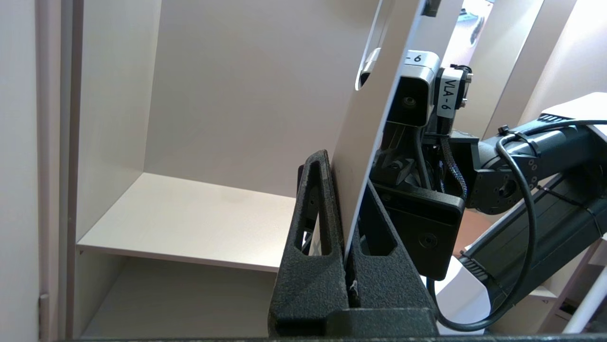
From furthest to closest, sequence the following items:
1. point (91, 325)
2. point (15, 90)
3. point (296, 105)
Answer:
1. point (296, 105)
2. point (91, 325)
3. point (15, 90)

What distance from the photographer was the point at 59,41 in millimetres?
561

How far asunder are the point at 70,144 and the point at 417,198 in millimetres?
703

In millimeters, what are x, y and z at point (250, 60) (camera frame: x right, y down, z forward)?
(-189, -410, 1136)

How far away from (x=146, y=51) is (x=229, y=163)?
18.93 inches

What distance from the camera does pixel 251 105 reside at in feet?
3.910

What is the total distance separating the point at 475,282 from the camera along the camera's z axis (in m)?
0.332

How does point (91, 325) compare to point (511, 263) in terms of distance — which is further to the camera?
point (91, 325)

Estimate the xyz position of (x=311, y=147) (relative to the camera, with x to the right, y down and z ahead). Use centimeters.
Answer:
(3.7, -10.5, 127.2)

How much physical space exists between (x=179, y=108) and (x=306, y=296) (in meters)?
1.206

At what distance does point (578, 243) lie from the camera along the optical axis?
32.7cm

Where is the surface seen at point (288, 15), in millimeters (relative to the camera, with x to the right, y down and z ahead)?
(-51, -556, 1099)

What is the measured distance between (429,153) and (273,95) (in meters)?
0.999

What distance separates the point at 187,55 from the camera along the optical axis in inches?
43.27

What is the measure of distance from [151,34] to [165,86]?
173mm

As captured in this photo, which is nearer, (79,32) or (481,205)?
(481,205)

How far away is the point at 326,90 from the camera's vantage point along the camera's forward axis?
1206 mm

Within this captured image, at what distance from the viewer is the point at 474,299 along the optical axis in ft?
1.074

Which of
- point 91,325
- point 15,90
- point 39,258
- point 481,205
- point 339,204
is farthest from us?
point 91,325

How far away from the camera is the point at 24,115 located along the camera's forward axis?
0.533m

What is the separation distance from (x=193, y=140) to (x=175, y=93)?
0.183m

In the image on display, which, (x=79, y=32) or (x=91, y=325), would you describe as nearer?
(x=79, y=32)

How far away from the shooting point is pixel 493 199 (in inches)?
11.53
